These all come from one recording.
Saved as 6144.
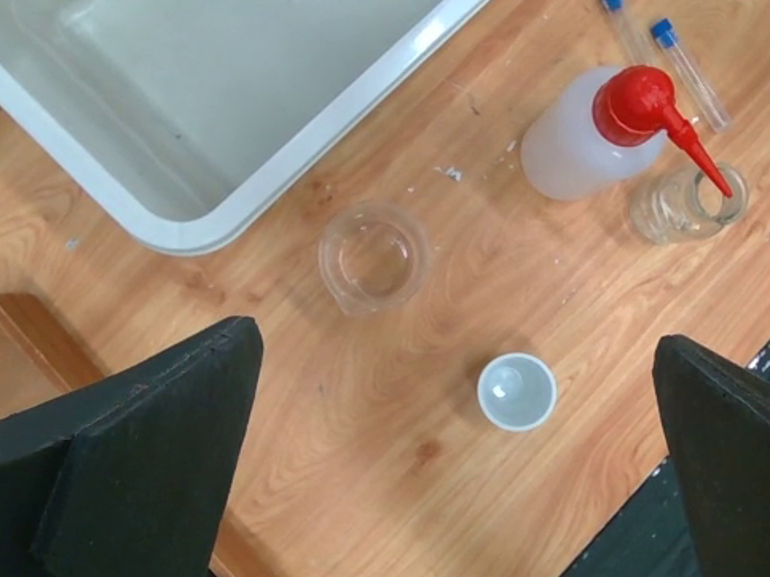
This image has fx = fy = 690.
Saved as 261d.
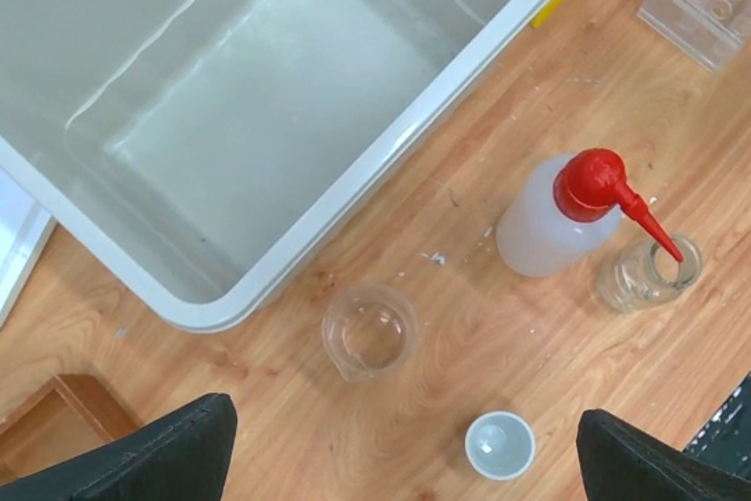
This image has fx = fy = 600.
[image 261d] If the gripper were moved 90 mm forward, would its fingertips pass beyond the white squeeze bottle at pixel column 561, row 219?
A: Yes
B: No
B: No

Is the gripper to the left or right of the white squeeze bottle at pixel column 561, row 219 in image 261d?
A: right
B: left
B: left

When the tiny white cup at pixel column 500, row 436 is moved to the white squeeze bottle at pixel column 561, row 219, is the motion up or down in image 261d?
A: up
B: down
A: up

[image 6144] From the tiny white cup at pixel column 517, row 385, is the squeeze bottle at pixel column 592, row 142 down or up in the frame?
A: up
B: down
A: up

